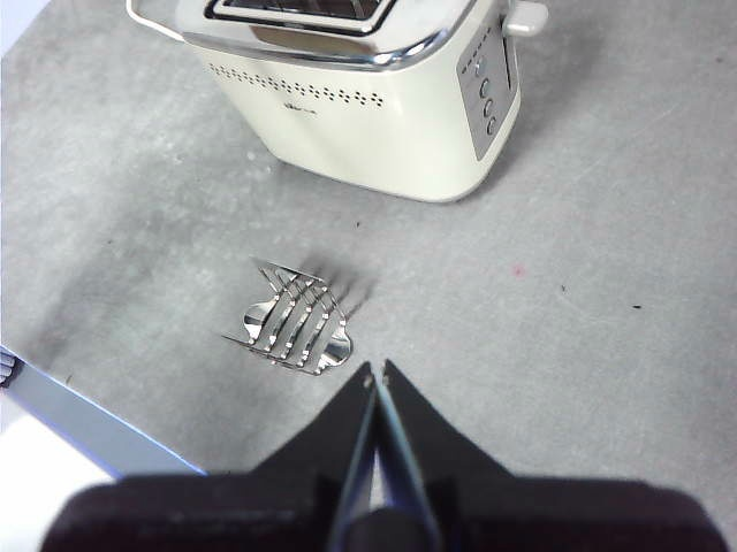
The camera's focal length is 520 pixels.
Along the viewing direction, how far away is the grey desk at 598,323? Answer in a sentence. The range from the camera to the grey desk at 598,323 is 39.1 cm.
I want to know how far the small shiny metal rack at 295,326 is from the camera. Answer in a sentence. The estimated depth of the small shiny metal rack at 295,326 from the camera is 47.3 cm.
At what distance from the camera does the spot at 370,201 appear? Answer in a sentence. The spot at 370,201 has a depth from the camera of 50.7 cm.
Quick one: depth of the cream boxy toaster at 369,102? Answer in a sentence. In this image, the depth of the cream boxy toaster at 369,102 is roughly 36.2 cm.
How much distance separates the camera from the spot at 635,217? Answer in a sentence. The camera's distance to the spot at 635,217 comes out to 41.7 cm.
